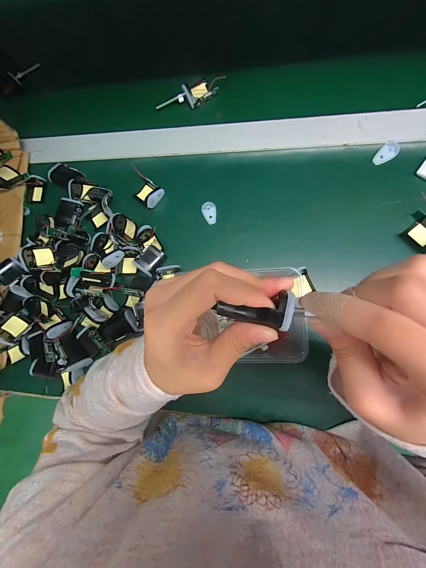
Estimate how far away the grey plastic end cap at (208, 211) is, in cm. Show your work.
Edges: (208, 201), (210, 225)
Physical size ≈ 3.7 cm
Size in pixels = sqrt((210 - 208)^2 + (225 - 201)^2) = 24 px
Focal length ≈ 220 px
Distance = focal length * physical size / size in pixels = 220 * 3.7 / 24 = 33.9 cm
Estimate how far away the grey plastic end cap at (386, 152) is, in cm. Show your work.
Edges: (373, 164), (398, 143)
Physical size ≈ 4.7 cm
Size in pixels = sqrt((398 - 373)^2 + (164 - 143)^2) = 33 px
Distance = focal length * physical size / size in pixels = 220 * 4.7 / 33 = 31.3 cm
